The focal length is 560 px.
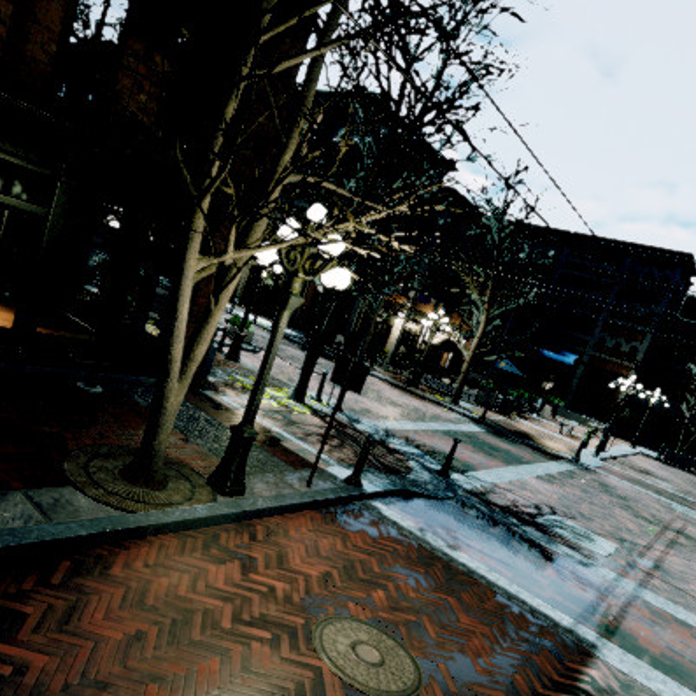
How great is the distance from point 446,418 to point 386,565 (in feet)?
47.8

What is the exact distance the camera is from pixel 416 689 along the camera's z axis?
473cm

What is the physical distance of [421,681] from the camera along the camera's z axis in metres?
4.88

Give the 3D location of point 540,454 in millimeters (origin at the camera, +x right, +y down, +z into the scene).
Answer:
(6565, 3819, 20374)

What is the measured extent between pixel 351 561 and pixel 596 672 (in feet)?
9.29

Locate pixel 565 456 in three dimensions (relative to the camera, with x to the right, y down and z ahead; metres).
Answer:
(7.92, 4.15, 21.87)

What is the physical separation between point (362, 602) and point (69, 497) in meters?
3.22

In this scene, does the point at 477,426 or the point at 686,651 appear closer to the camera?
the point at 686,651

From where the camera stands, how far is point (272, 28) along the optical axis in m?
5.08

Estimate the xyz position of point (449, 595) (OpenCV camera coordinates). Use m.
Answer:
(1.18, 2.99, 6.78)

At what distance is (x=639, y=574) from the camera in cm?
1054

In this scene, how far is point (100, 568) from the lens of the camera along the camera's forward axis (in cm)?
463

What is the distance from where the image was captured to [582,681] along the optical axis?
600 cm

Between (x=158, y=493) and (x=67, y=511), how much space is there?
3.94 feet

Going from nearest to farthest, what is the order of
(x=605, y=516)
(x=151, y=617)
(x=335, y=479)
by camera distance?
(x=151, y=617), (x=335, y=479), (x=605, y=516)

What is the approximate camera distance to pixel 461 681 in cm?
514

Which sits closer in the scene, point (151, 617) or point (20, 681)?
point (20, 681)

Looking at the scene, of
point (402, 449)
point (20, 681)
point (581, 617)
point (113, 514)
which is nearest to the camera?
point (20, 681)

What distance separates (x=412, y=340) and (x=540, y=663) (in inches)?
1082

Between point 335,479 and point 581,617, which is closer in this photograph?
point 581,617

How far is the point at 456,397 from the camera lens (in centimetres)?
2516

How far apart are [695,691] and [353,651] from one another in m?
4.45

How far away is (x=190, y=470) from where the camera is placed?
7.10 metres
